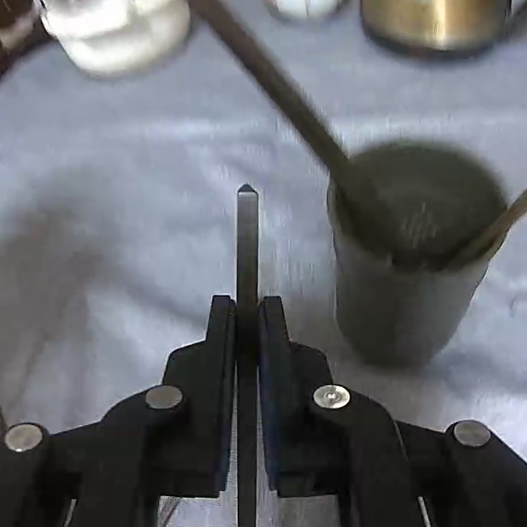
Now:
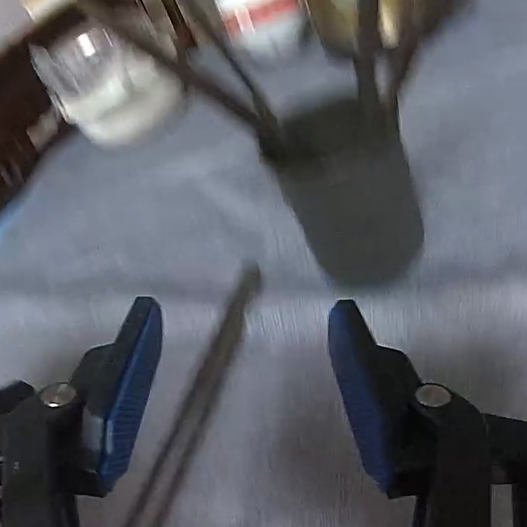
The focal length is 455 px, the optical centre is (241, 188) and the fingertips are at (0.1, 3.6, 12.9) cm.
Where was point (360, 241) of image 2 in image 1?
[403, 333]
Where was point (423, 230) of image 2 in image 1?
[460, 320]
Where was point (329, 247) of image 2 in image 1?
[357, 318]
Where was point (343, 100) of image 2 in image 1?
[420, 147]
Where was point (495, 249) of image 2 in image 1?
out of view
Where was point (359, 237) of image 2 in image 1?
[403, 330]
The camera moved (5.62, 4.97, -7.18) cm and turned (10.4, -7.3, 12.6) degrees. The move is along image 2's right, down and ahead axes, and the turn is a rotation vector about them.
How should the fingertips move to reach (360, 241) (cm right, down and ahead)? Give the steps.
Match in image 1: (403, 333)
Lens distortion: too large to triangulate
Estimated depth ~ 23.7 cm
Right of the camera ~ 6.4 cm
Down from the camera ~ 2.8 cm
Offset = (right, down, depth) - fingertips = (6.4, 2.8, 23.7) - (0.1, 3.6, 12.9) = (6.3, -0.8, 10.8) cm
Between the fingers? no
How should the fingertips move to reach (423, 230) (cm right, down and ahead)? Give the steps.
Match in image 1: (460, 320)
Lens distortion: too large to triangulate
Estimated depth ~ 26.3 cm
Right of the camera ~ 11.2 cm
Down from the camera ~ 2.6 cm
Offset = (right, down, depth) - fingertips = (11.2, 2.6, 26.3) - (0.1, 3.6, 12.9) = (11.1, -1.0, 13.4) cm
Between the fingers? no
